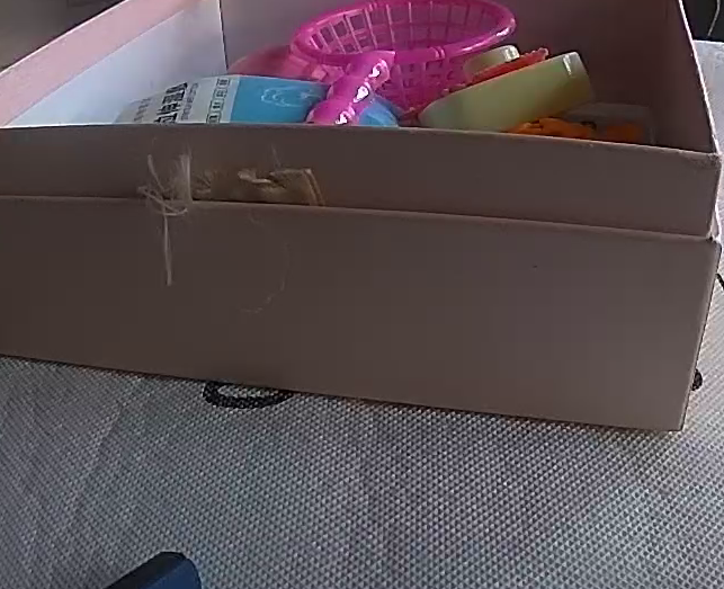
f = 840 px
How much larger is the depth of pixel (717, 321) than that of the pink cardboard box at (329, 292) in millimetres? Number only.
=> 30
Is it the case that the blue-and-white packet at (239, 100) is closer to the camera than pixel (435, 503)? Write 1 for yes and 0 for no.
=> 0
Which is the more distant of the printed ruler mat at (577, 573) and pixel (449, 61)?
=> pixel (449, 61)
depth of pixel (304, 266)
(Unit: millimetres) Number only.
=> 179
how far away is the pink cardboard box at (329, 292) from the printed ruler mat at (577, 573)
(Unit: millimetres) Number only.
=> 78
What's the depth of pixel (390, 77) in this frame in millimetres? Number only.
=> 267
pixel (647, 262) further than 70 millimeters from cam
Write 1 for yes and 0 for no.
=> 1
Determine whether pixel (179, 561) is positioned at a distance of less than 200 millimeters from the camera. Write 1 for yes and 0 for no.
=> 1
